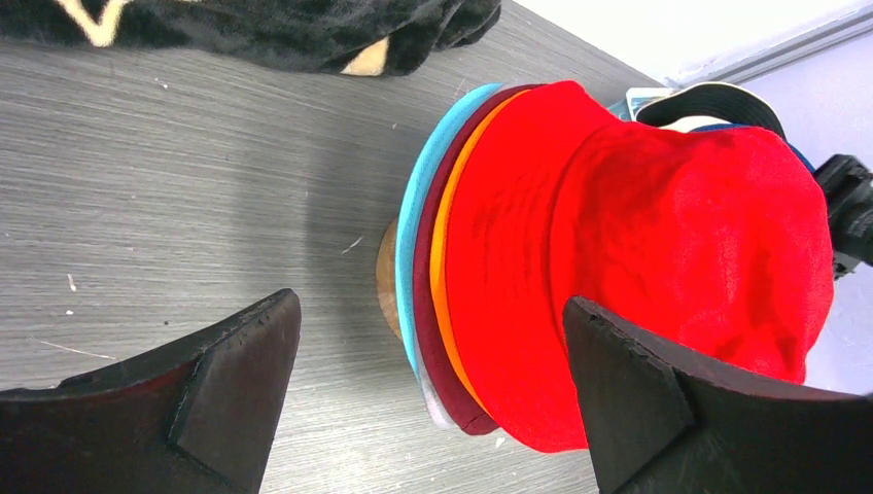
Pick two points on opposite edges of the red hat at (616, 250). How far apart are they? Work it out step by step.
Real span ≈ 19.0 cm
Opposite edges: (449, 301), (821, 189)
Apparent span = sqrt((821 - 449)^2 + (301 - 189)^2) = 388 px
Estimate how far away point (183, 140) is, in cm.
31.1
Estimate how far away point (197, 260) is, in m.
0.305
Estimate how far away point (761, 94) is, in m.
0.750
